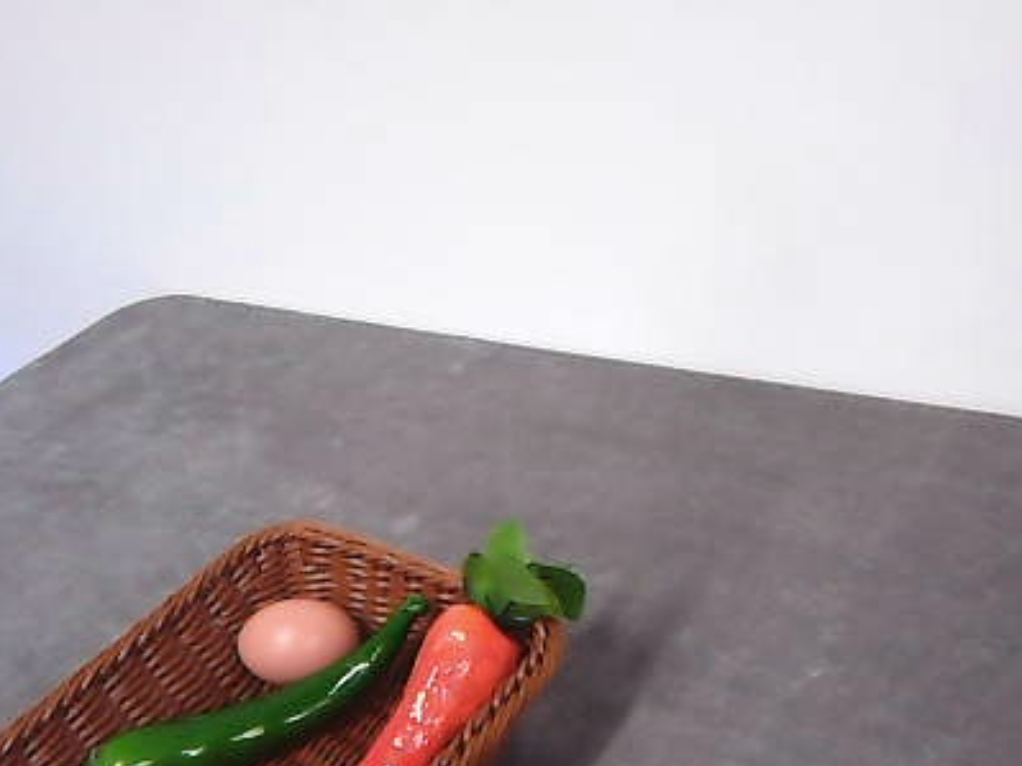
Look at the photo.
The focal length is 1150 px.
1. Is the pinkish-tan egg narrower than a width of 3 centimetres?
No.
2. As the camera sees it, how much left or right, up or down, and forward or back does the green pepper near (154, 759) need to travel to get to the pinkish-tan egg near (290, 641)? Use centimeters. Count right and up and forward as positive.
+5.0, +4.7, +3.8
